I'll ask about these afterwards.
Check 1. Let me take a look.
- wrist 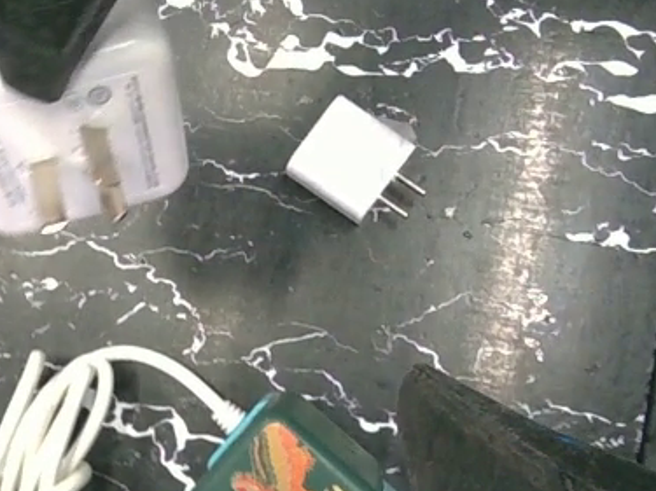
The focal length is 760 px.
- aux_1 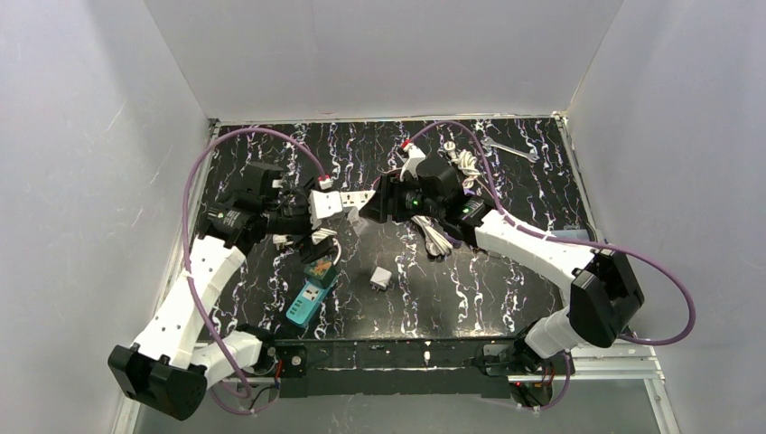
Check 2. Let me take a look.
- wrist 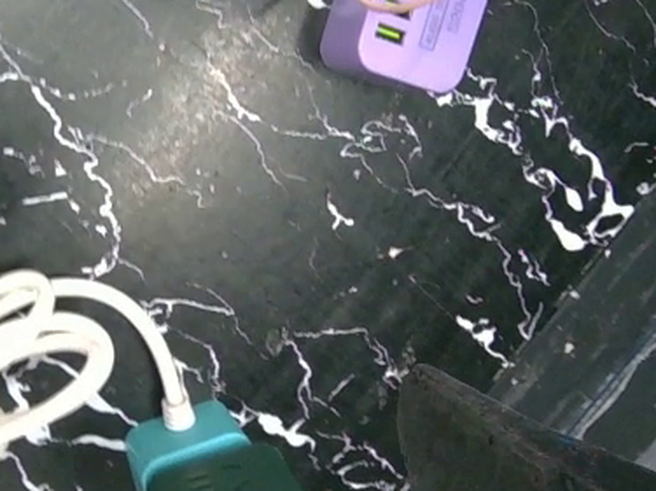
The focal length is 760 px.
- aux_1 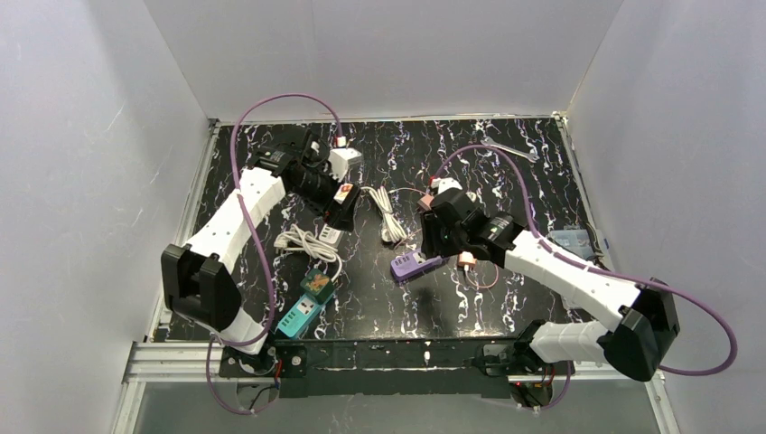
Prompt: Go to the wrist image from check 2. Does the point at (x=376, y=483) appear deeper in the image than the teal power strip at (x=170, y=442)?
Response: yes

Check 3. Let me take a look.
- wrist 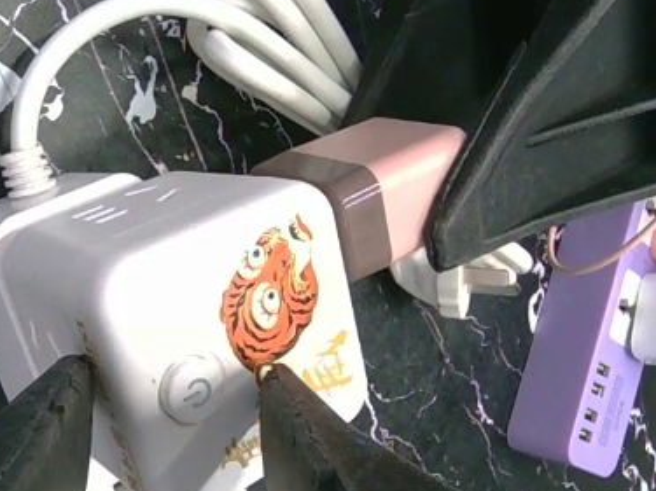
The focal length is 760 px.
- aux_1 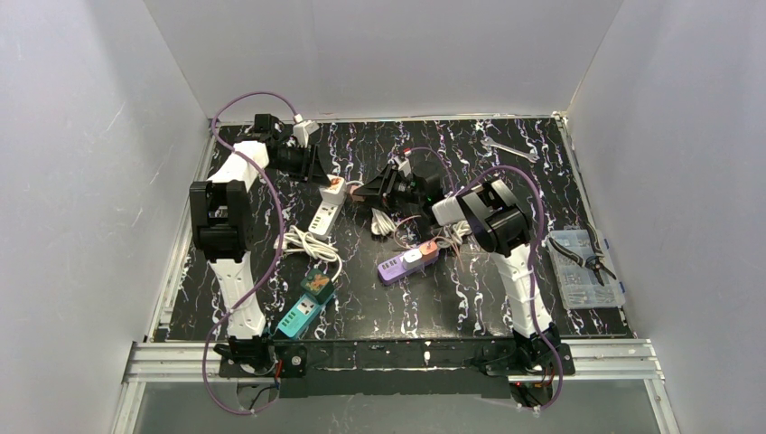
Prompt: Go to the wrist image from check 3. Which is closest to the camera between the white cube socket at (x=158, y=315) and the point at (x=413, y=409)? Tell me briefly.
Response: It looks like the white cube socket at (x=158, y=315) is nearer.

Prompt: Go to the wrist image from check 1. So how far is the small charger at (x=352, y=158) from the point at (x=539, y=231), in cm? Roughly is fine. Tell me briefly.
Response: Somewhere around 9 centimetres.

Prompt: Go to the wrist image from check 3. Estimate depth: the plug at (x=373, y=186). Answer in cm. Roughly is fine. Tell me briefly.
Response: Its depth is about 18 centimetres.

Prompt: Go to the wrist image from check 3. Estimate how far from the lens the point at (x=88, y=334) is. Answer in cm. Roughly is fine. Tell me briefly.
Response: Roughly 13 centimetres from the viewpoint.

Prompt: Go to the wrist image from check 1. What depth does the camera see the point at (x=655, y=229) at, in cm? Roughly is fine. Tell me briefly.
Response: That's 37 centimetres.

